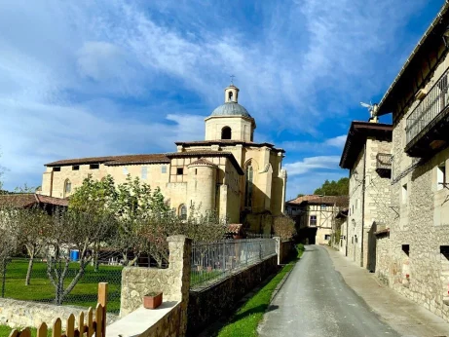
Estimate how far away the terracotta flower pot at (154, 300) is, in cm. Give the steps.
Edges: (142, 300), (162, 300)
True size ~ 29.1 cm
Size in pixels = 162 - 142 = 20 px
Focal length ~ 430 px
Distance from the camera = focal length * true size / size in pixels = 430 * 29.1 / 20 = 625.6 cm
